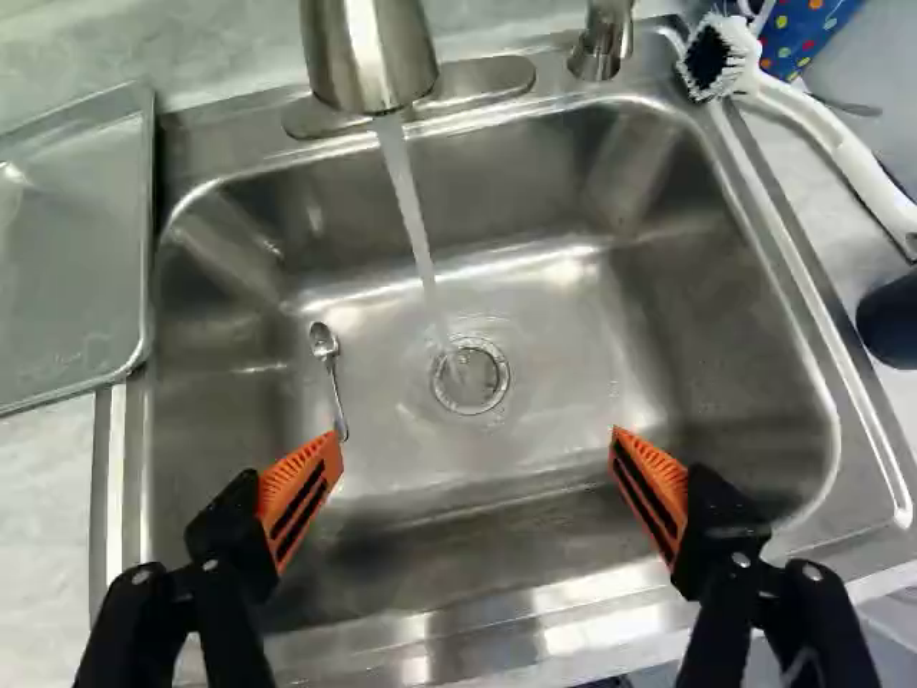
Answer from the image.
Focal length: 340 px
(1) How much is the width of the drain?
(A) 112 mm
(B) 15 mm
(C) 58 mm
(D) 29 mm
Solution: (A)
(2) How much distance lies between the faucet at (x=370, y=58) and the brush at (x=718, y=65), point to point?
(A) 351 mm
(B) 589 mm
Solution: (A)
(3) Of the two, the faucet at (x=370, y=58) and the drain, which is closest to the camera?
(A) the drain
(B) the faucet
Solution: (B)
